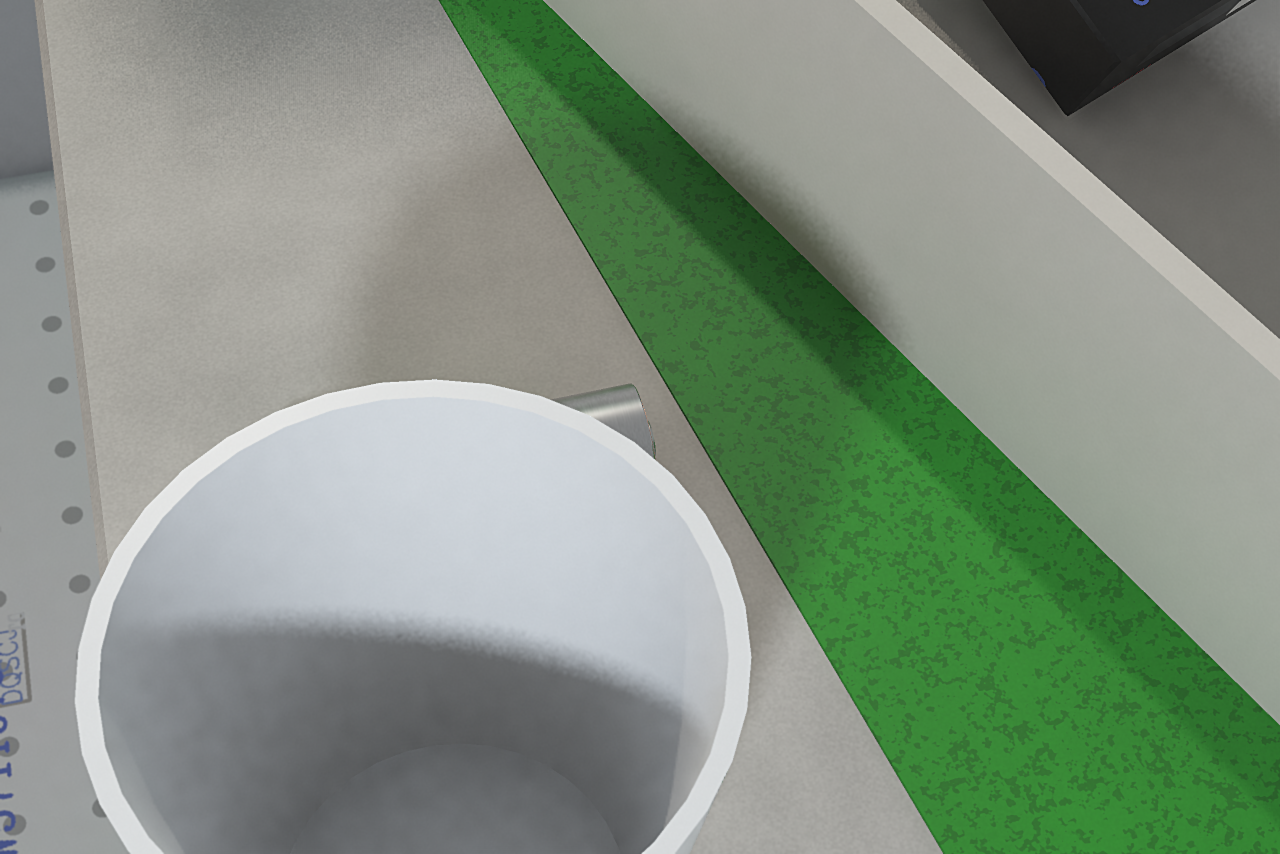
measured depth of pixel [157, 390] = 0.443m.
camera depth of pixel [190, 831] = 0.338m.
camera-to-pixel [333, 674] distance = 0.374m.
pixel [1211, 142] range from camera = 0.473m.
pixel [1259, 604] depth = 0.388m.
pixel [953, 67] range from camera = 0.387m.
dist pixel [157, 390] to pixel [1, 213] = 1.298m.
pixel [1, 213] camera depth = 1.680m.
